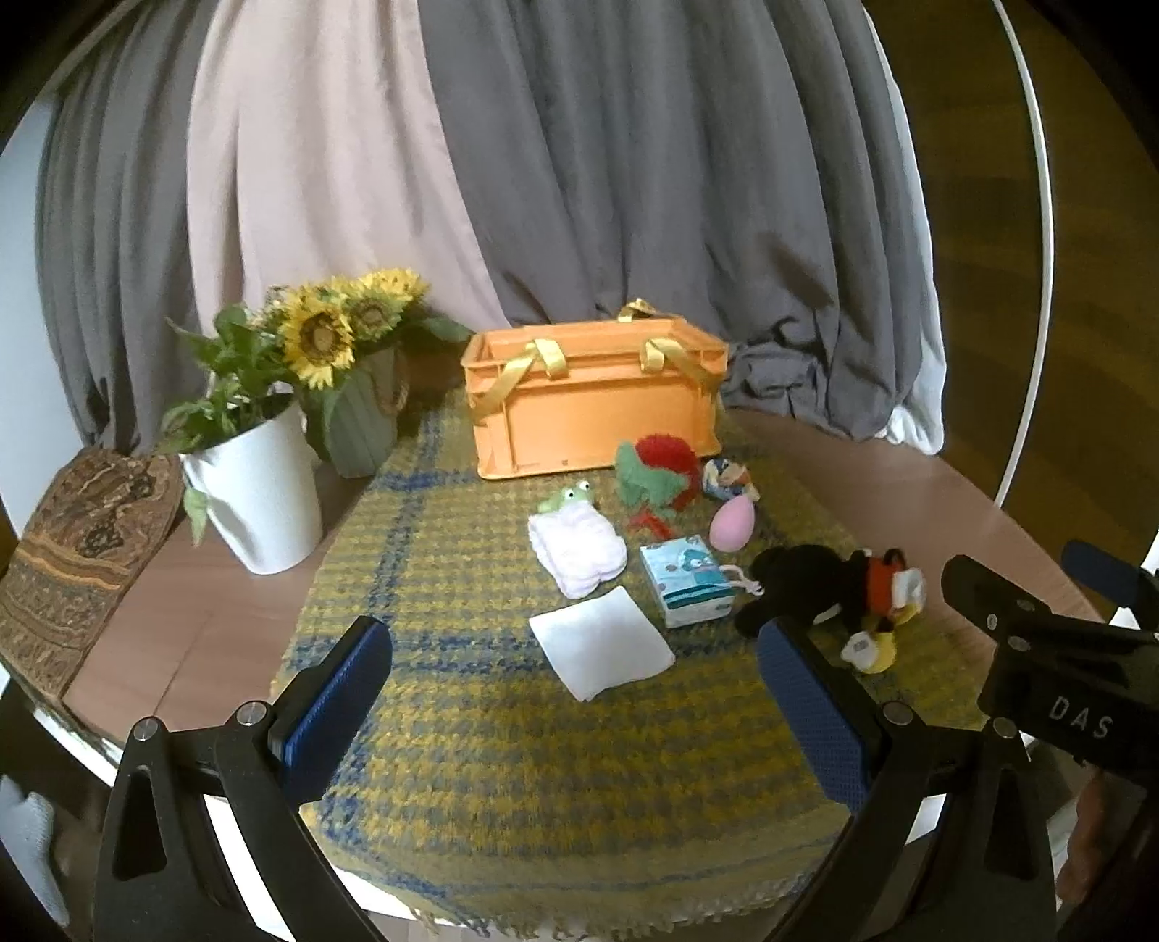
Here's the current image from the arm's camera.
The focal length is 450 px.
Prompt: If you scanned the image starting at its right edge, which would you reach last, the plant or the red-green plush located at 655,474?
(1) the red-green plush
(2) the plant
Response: (2) the plant

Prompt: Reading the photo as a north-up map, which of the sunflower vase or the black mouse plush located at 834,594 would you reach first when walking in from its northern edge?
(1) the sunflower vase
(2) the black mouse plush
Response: (1) the sunflower vase

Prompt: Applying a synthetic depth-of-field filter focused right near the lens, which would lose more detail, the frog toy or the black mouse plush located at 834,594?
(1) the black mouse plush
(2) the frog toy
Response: (2) the frog toy

